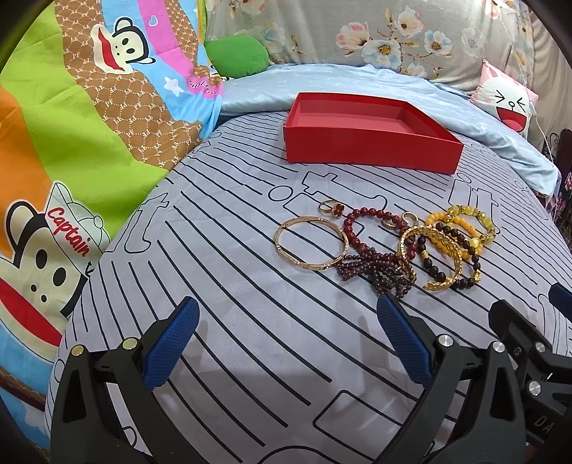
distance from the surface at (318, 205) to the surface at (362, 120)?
roughly 28.6 centimetres

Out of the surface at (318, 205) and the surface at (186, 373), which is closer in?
The nearer one is the surface at (186, 373).

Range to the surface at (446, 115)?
Maybe 36.9 centimetres.

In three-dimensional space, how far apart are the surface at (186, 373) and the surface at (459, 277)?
Looks like 21.4 centimetres.

